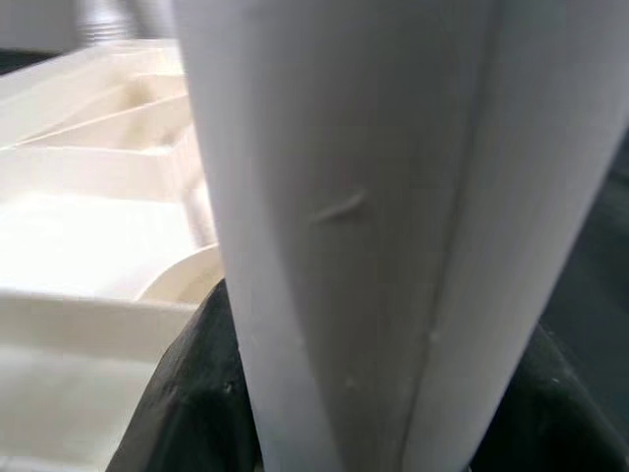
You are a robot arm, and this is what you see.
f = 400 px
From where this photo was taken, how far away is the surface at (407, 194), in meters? Somewhere near 0.049 m.
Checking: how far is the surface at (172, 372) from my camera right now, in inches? Close to 2.3 in.
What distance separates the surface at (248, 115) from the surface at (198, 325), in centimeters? I'd say 3.6 cm.
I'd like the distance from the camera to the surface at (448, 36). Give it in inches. It's roughly 1.6 in from the lens.
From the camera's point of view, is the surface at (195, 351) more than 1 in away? Yes.
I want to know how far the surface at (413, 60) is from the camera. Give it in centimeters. Approximately 4.3 cm.
